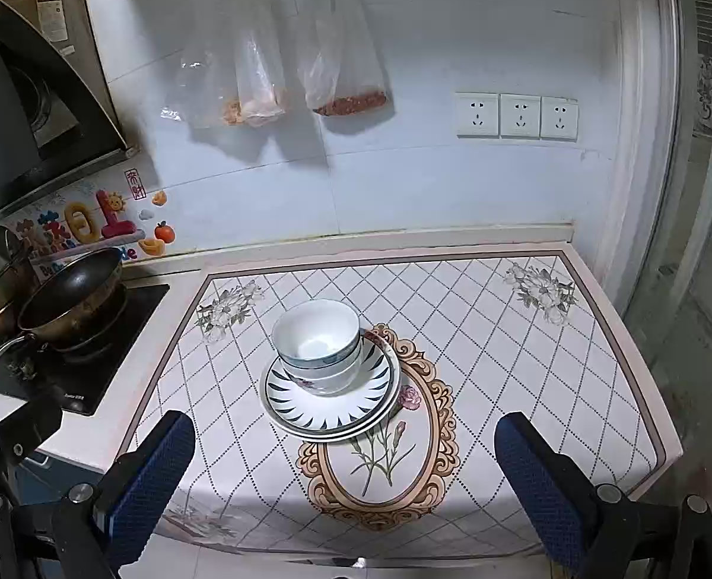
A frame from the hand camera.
Query: How far does point <324, 520> lie from the point of view of this shot in centimeters? A rough figure will do.
Result: 42 cm
Query: Under 80 cm from the camera, point <170, 400>? True or false?
Result: true
Query: Can you tell how far the bowls at <317, 343> is from the camera in centimeters? A rough figure will do.
Result: 52 cm
Query: What's the depth of point <196, 323> in this frame in centimeters? A rough figure will do.
Result: 71 cm
Query: Tell me how far into the scene point <458, 401> sits, measured from the camera. I need it in centimeters. A rough figure will do.
Result: 49 cm
Query: Under 30 cm from the camera, point <355, 525>? True or false?
Result: false
